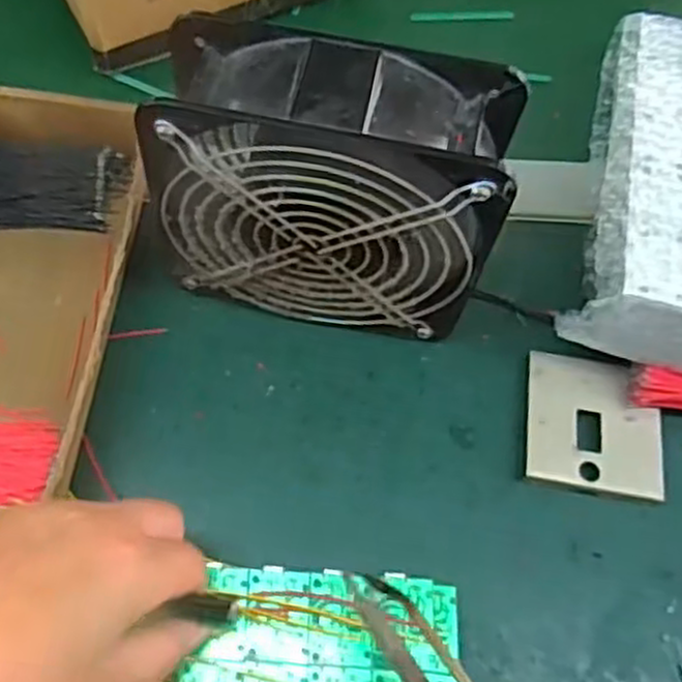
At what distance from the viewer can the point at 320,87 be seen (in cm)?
29.6

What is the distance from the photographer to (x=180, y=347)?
0.409m

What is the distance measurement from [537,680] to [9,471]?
25.0 centimetres

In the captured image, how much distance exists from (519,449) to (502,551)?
4.8cm

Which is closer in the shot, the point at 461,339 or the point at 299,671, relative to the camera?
the point at 299,671

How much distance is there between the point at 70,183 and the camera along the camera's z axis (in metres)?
0.431

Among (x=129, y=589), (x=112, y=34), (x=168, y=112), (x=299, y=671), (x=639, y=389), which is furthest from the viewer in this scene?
(x=112, y=34)

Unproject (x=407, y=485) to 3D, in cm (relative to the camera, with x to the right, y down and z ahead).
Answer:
(3.1, 6.8, 39.0)

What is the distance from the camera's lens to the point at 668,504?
1.305 feet

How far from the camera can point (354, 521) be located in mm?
383

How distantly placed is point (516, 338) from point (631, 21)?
220 mm

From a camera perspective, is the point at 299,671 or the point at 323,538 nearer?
the point at 299,671

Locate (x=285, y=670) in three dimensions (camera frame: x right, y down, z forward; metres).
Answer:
(-0.023, 0.130, 0.327)

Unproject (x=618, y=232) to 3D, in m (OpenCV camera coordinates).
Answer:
(0.129, -0.051, 0.385)

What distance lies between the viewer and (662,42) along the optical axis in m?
0.480

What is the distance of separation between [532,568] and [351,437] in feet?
0.328

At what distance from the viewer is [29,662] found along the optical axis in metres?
0.236

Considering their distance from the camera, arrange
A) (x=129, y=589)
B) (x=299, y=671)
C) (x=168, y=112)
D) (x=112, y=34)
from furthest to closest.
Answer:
(x=112, y=34) → (x=299, y=671) → (x=168, y=112) → (x=129, y=589)

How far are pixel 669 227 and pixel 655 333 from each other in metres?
0.055

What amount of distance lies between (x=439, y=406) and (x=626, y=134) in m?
0.173

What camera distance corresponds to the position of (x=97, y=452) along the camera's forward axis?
1.244ft

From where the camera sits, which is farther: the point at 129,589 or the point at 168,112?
the point at 168,112

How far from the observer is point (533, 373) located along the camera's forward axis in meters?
0.409
